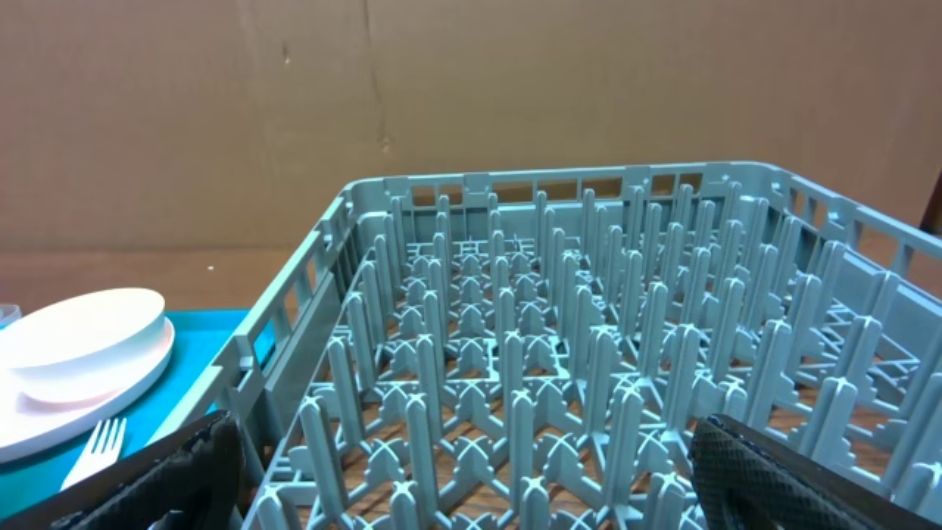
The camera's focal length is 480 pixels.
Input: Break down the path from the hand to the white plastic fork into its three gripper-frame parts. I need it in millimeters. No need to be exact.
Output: 252 mm left, 179 mm down and 167 mm forward.
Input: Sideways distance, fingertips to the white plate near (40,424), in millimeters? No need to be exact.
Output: Something like 313 mm left.
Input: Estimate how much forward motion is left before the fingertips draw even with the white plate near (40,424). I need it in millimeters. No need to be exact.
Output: The white plate near (40,424): 192 mm.
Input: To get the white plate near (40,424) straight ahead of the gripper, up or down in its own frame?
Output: Move the gripper down.
